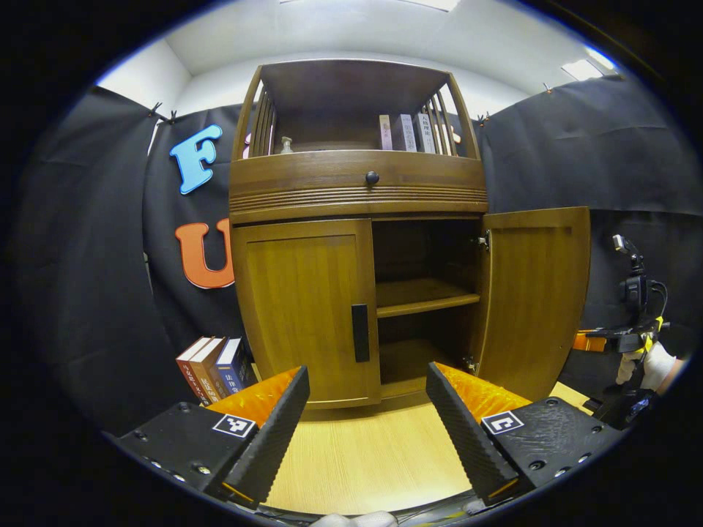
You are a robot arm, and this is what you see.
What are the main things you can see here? cabinet, books, letters, dark curtains, gripper jaws
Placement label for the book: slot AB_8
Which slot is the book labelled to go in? slot AB_8
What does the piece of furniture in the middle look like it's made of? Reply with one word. wood
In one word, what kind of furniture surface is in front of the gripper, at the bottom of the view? table
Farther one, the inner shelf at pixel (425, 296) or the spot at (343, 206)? The inner shelf at pixel (425, 296) is farther.
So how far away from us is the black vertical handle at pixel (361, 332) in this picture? 44.0 centimetres, roughly.
